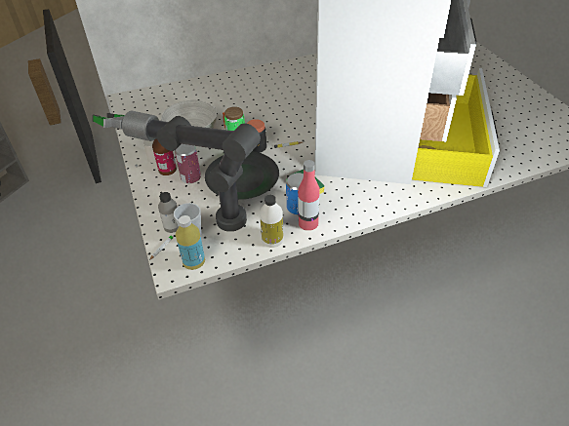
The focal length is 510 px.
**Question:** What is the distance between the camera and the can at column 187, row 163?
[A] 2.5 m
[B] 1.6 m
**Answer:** [B] 1.6 m

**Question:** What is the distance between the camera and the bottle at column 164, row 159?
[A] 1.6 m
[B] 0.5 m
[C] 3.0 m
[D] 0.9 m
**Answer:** [A] 1.6 m

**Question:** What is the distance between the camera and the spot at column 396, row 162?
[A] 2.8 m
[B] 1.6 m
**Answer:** [B] 1.6 m

